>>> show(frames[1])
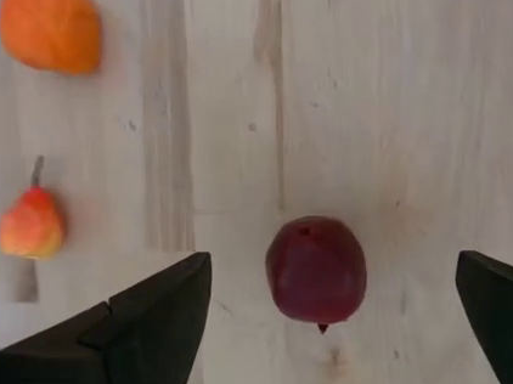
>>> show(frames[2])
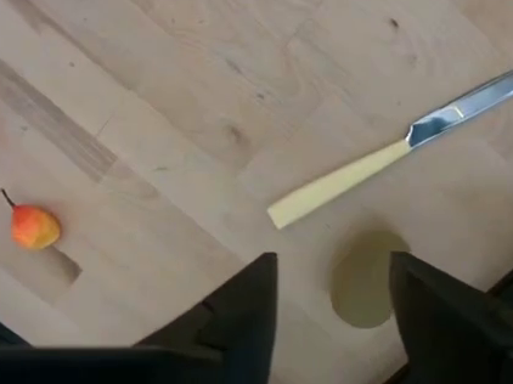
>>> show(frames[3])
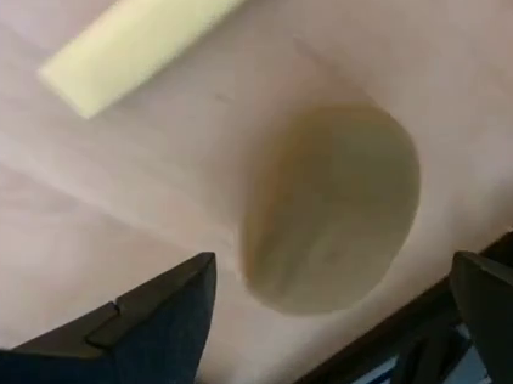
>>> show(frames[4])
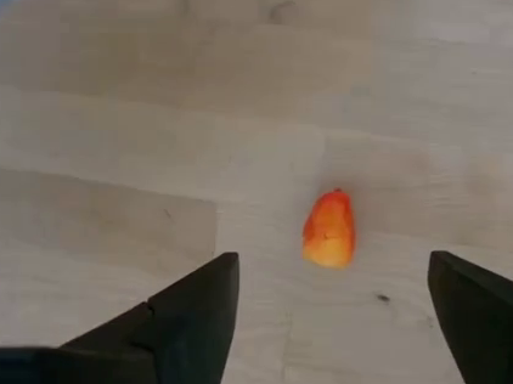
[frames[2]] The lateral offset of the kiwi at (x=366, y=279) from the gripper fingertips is 3.8 cm right.
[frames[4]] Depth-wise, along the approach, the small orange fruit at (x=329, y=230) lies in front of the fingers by 6.5 cm.
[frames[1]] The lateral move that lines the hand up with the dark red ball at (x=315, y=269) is 0.2 cm left.
